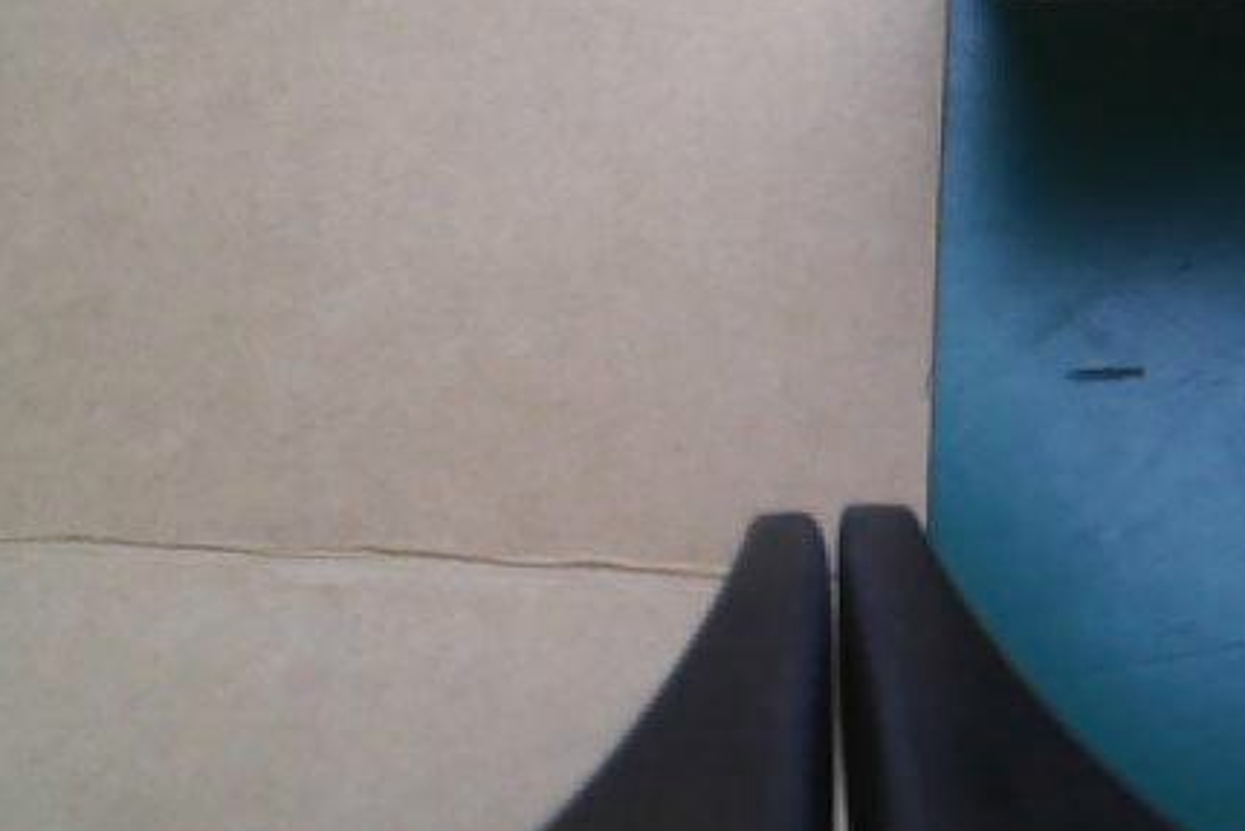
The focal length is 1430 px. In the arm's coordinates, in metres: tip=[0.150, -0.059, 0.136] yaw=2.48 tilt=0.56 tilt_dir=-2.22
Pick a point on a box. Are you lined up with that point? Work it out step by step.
Box: at (424, 198)
Going straight down, the gripper lands at: (834, 585)
Offset right in the picture ≈ -0.054 m
Offset up in the picture ≈ 0.053 m
Picture right, in the arm's axes = (cos(yaw), sin(yaw)) = (cos(2.48), sin(2.48)) = (-0.789, 0.614)
Picture up, in the arm's axes = (-sin(yaw), cos(yaw)) = (-0.614, -0.789)
Move = offset right × picture right + offset up × picture up = -0.054 × (-0.789, 0.614) + 0.053 × (-0.614, -0.789) = (0.010, -0.075) m
Target = tip + move = (0.150, -0.059) + (0.010, -0.075) = (0.160, -0.134) m
Length of the move = √(0.010² + (-0.075)²) = 0.076 m
Lined up (within 0.02 m)? 0.076 ≥ 0.02, so no
